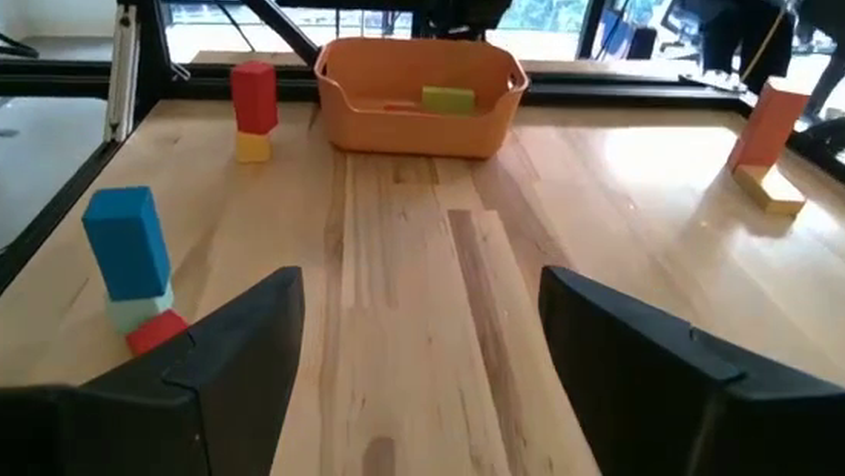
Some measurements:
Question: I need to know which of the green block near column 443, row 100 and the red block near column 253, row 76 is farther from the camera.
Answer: the green block

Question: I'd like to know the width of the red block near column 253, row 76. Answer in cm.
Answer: 4 cm

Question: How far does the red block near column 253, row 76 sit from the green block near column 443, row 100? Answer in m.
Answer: 0.23 m

